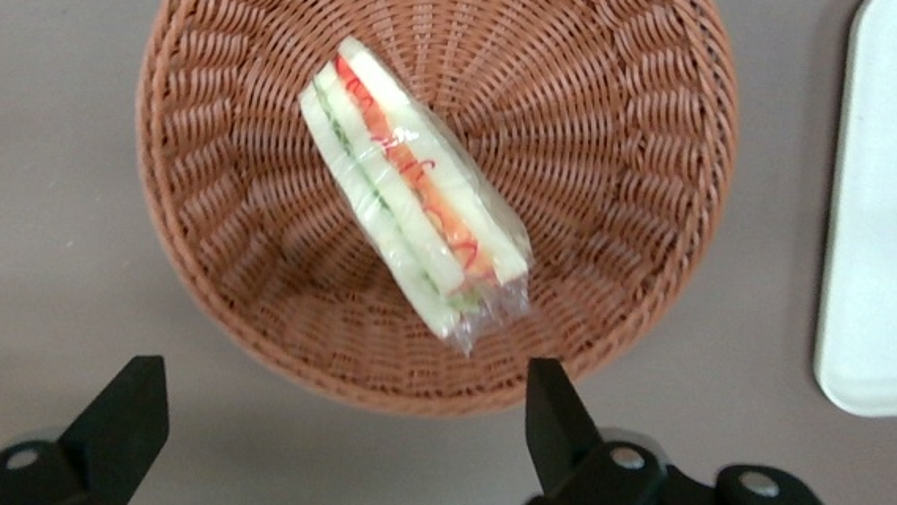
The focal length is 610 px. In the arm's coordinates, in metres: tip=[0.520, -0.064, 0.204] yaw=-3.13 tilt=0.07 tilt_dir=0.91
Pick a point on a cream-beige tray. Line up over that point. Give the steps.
Cream-beige tray: at (858, 259)
Spot straight below the gripper: (377, 240)
Offset right in the picture ≈ 0.279 m
Offset up in the picture ≈ -0.045 m
Picture right, in the arm's axes = (cos(yaw), sin(yaw)) = (cos(-3.13), sin(-3.13)) = (-1.000, -0.012)
Picture up, in the arm's axes = (-sin(yaw), cos(yaw)) = (0.012, -1.000)
Move = offset right · picture right + offset up · picture up = 0.279 · (-1.000, -0.012) + (-0.045) · (0.012, -1.000) = (-0.280, 0.042) m
Target = tip + move = (0.520, -0.064) + (-0.280, 0.042) = (0.240, -0.022) m
Length of the move = √((-0.280)² + 0.042²) = 0.283 m
Lined up already (within 0.02 m)? 0.283 ≥ 0.02, so no
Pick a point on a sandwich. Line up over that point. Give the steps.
Sandwich: at (412, 191)
Spot straight below the gripper: (377, 240)
Offset right in the picture ≈ 0.015 m
Offset up in the picture ≈ 0.021 m
Picture right, in the arm's axes = (cos(yaw), sin(yaw)) = (cos(-3.13), sin(-3.13)) = (-1.000, -0.012)
Picture up, in the arm's axes = (-sin(yaw), cos(yaw)) = (0.012, -1.000)
Move = offset right · picture right + offset up · picture up = 0.015 · (-1.000, -0.012) + 0.021 · (0.012, -1.000) = (-0.015, -0.021) m
Target = tip + move = (0.520, -0.064) + (-0.015, -0.021) = (0.505, -0.085) m
Length of the move = √((-0.015)² + (-0.021)²) = 0.026 m
Lined up already (within 0.02 m)? 0.026 ≥ 0.02, so no
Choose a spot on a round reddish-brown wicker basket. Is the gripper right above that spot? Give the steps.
Round reddish-brown wicker basket: at (598, 21)
Spot straight below the gripper: (377, 240)
Offset right in the picture ≈ 0.112 m
Offset up in the picture ≈ 0.093 m
Picture right, in the arm's axes = (cos(yaw), sin(yaw)) = (cos(-3.13), sin(-3.13)) = (-1.000, -0.012)
Picture up, in the arm's axes = (-sin(yaw), cos(yaw)) = (0.012, -1.000)
Move = offset right · picture right + offset up · picture up = 0.112 · (-1.000, -0.012) + 0.093 · (0.012, -1.000) = (-0.111, -0.094) m
Target = tip + move = (0.520, -0.064) + (-0.111, -0.094) = (0.409, -0.158) m
Length of the move = √((-0.111)² + (-0.094)²) = 0.145 m
Lined up (within 0.02 m)? 0.145 ≥ 0.02, so no
